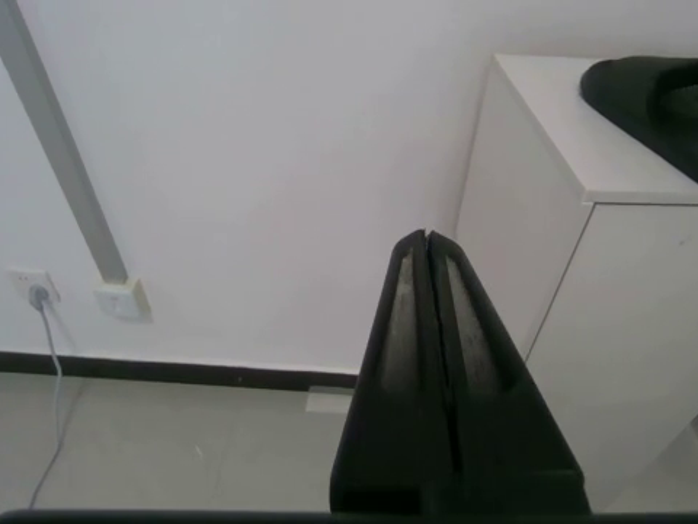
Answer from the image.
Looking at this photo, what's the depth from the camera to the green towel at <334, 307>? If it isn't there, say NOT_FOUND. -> NOT_FOUND
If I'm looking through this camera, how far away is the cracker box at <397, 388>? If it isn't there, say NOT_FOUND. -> NOT_FOUND
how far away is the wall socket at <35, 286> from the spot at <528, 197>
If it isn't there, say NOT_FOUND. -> 695 mm
